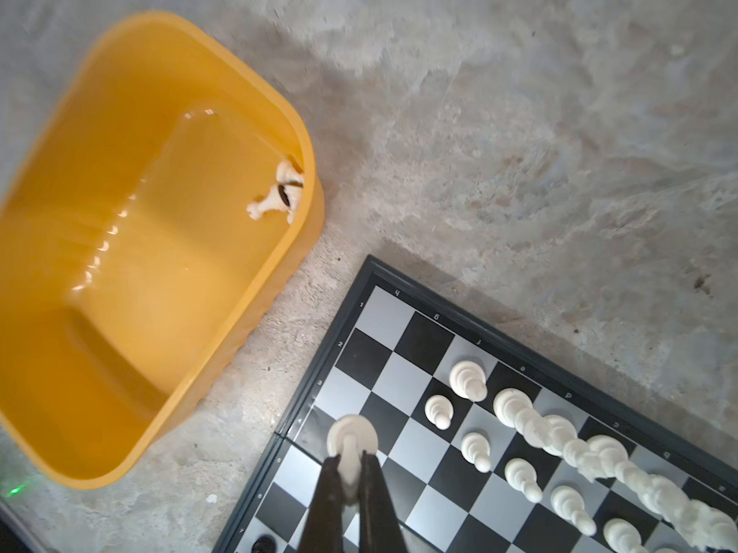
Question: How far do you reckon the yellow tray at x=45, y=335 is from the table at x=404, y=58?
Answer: Approx. 32.5 centimeters.

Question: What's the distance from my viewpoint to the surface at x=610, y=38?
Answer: Approx. 21.0 centimeters.

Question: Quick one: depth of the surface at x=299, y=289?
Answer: Approx. 22.2 centimeters.

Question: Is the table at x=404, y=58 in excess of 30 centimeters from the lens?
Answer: No.

